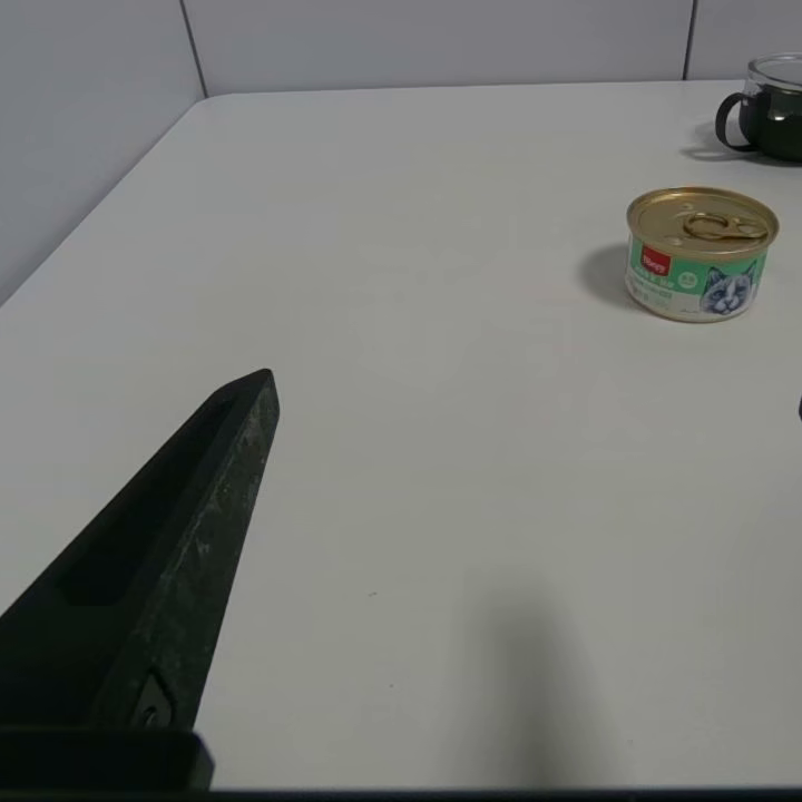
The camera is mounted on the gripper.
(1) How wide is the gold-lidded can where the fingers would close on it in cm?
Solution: about 5.8 cm
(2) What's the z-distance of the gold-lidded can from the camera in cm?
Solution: about 32.6 cm
